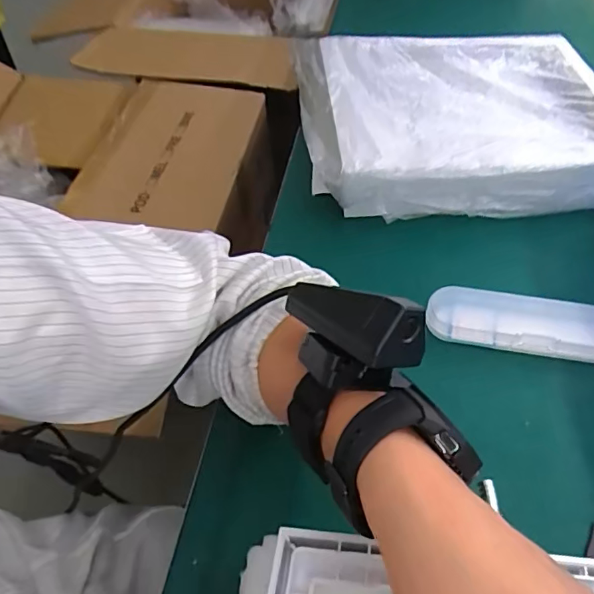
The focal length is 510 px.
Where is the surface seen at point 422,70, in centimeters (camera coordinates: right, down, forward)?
(15.7, -27.6, 62.1)

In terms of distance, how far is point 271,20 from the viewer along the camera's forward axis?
4.191 feet

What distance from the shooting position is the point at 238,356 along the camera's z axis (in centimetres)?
30.0

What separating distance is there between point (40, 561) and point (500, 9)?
3.535ft

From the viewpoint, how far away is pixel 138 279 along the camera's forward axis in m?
0.28

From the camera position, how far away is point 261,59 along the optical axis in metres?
0.96

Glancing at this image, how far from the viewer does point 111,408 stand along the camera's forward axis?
0.978 ft

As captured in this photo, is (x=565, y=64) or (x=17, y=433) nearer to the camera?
(x=17, y=433)

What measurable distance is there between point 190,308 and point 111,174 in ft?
1.95

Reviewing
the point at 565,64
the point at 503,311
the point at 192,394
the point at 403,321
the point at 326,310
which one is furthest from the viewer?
the point at 565,64

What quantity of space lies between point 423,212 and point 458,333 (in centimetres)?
15.1

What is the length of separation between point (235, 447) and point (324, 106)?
373 millimetres

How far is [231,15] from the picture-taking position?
1.48m

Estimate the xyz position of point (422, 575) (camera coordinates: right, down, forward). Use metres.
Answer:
(0.043, 0.096, 0.164)

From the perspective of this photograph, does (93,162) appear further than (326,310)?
Yes

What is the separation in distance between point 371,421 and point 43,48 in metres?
1.22

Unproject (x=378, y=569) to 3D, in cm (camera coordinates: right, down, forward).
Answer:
(4.4, 14.5, 25.6)

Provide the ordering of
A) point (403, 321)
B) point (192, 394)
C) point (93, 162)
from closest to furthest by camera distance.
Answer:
point (403, 321) < point (192, 394) < point (93, 162)

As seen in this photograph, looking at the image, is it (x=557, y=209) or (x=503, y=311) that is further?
(x=557, y=209)

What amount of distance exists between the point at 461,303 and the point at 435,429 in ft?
0.77

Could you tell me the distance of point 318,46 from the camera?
63.8 centimetres

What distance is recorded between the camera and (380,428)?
8.10 inches

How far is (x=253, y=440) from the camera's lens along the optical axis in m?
0.36
